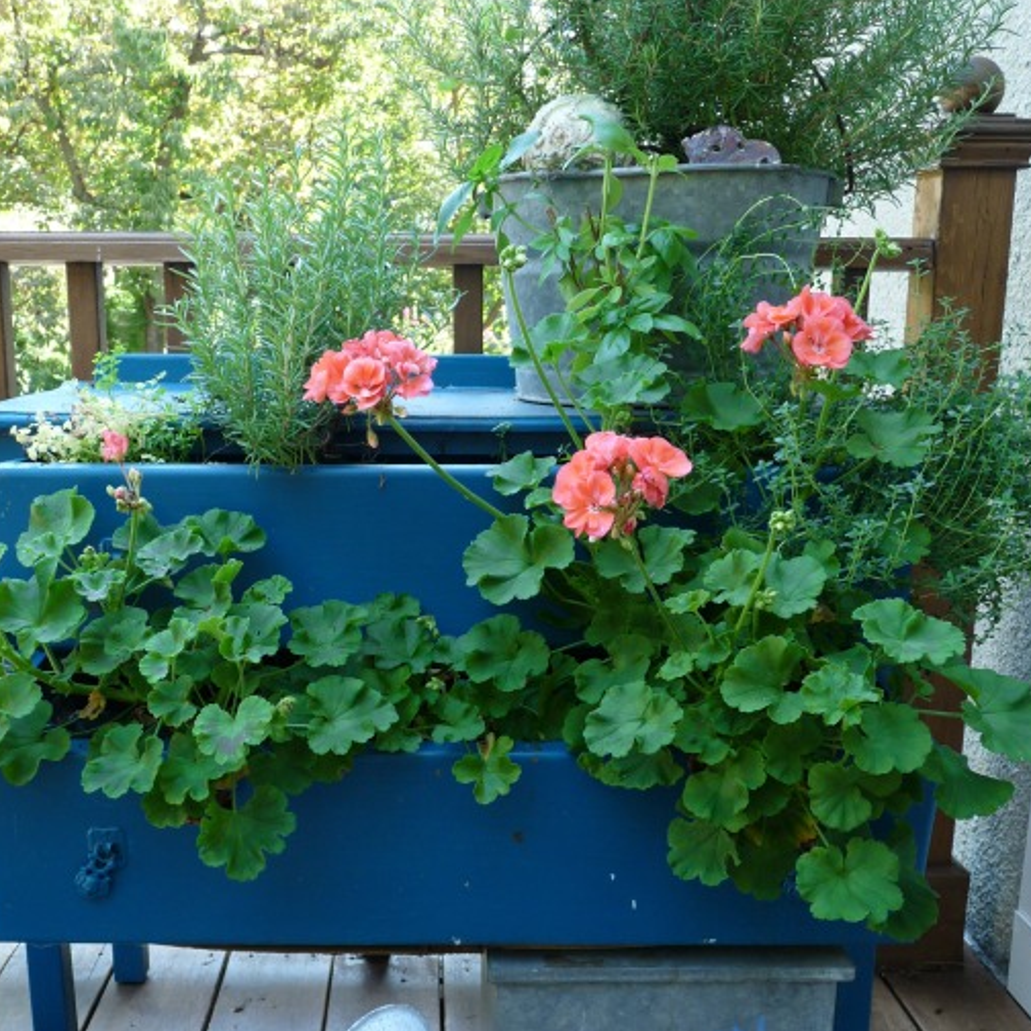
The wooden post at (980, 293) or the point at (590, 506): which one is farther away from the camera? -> the wooden post at (980, 293)
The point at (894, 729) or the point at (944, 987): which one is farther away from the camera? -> the point at (944, 987)
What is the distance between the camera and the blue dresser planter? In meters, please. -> 1.84 m
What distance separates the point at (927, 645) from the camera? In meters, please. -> 1.70 m
